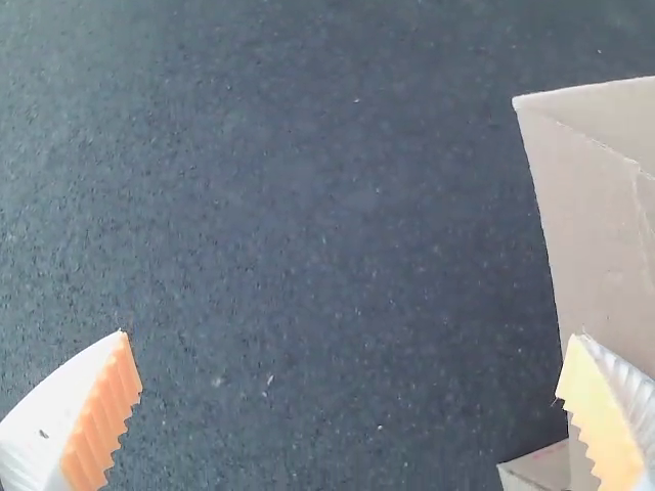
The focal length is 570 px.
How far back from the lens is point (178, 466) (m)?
around 0.248 meters
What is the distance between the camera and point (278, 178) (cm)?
around 28.5 centimeters
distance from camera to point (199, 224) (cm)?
around 28.0 centimeters
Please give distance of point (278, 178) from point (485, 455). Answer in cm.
around 17.2 centimeters
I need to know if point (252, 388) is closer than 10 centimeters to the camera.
no
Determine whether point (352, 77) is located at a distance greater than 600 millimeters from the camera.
no
